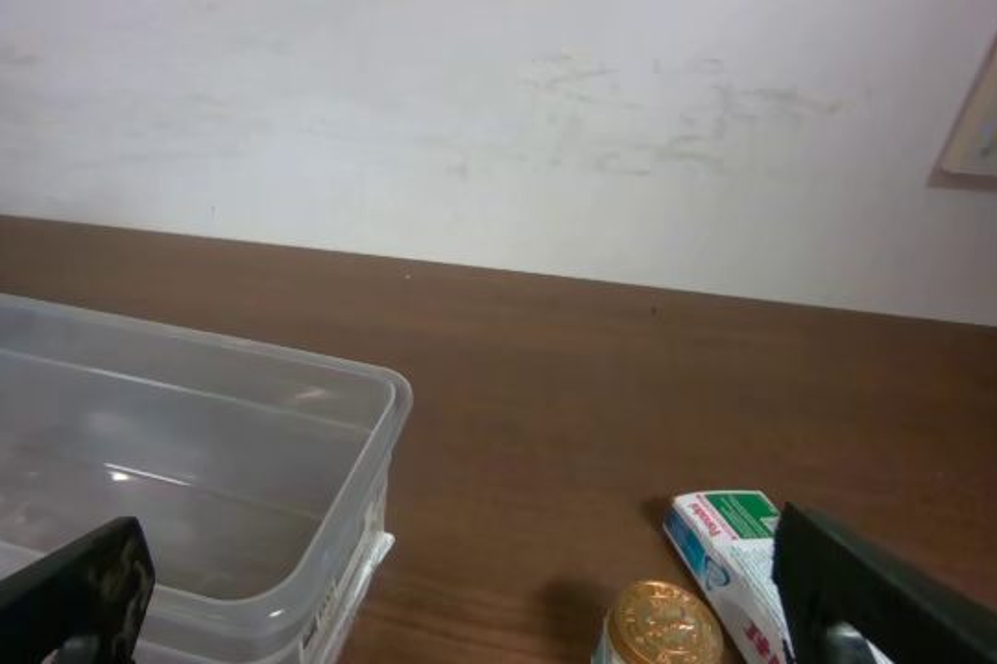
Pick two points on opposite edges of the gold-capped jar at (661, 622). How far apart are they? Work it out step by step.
Physical size: about 4.2 cm
Edge pixels: (604, 622), (717, 622)
Apparent size = 717 - 604 = 113 px
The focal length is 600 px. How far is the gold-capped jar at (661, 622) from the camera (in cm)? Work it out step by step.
Depth = focal length * physical size / apparent size = 600 * 4.2 / 113 = 22.3 cm
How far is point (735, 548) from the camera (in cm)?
27.8
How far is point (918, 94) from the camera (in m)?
0.510
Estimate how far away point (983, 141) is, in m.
0.519
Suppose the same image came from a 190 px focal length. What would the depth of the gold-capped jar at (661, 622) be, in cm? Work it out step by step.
Depth = focal length * physical size / apparent size = 190 * 4.2 / 113 = 7.1 cm
